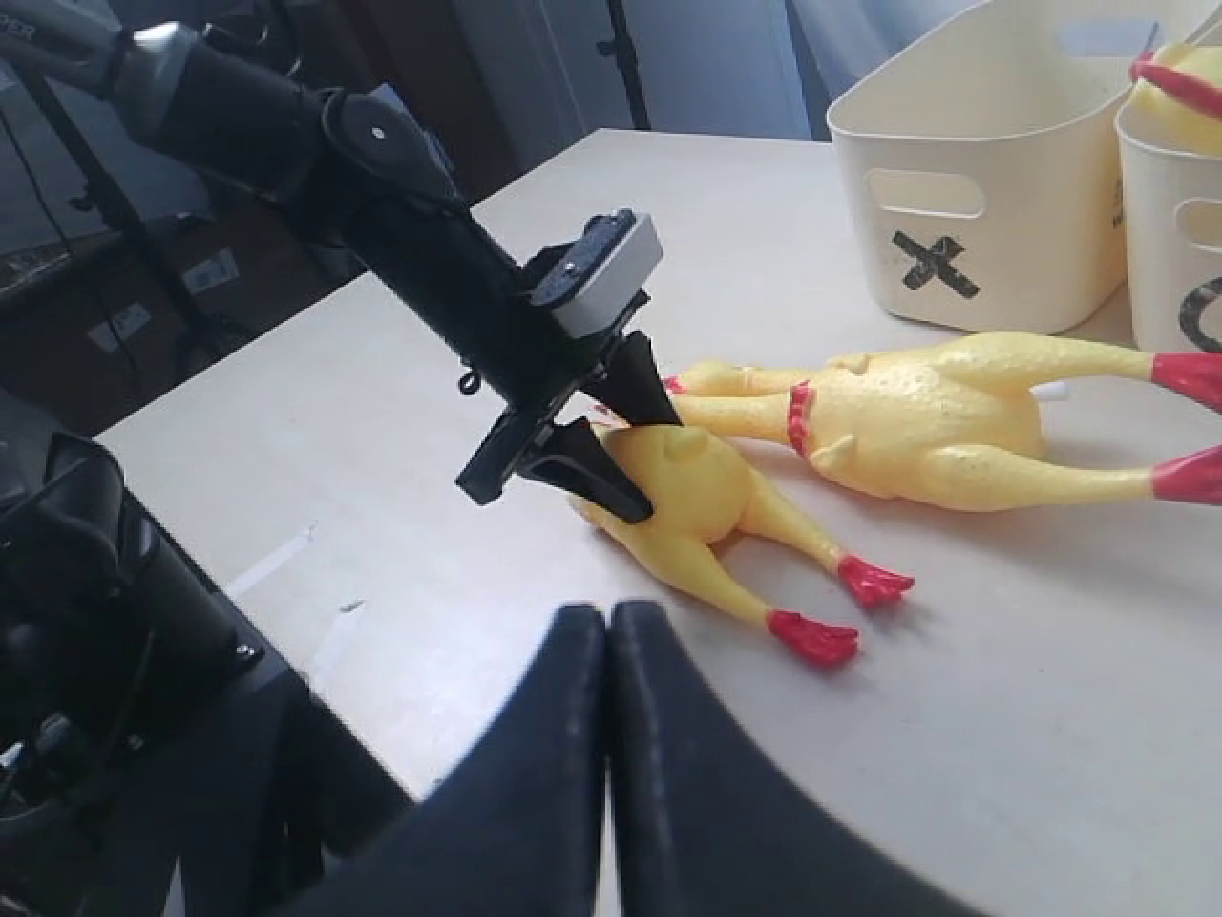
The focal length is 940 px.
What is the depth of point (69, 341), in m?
1.864
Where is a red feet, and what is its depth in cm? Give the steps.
Location: (825, 644)
Edges: (768, 629), (855, 652)
Size in the image = sqrt((855 - 768)^2 + (652 - 629)^2) = 90 px
Physical size ≈ 4.3 cm
Distance from the camera = focal length * physical size / size in the image = 940 * 4.3 / 90 = 44.9 cm
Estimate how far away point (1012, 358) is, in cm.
45.9
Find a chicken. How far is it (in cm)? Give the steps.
Location: (930, 425)
Edges: (945, 344), (945, 507)
Size in the image = 507 - 344 = 163 px
Physical size ≈ 8.4 cm
Distance from the camera = focal length * physical size / size in the image = 940 * 8.4 / 163 = 48.4 cm
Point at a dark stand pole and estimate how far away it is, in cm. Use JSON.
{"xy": [621, 48], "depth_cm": 127.0}
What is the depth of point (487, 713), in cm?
49.8
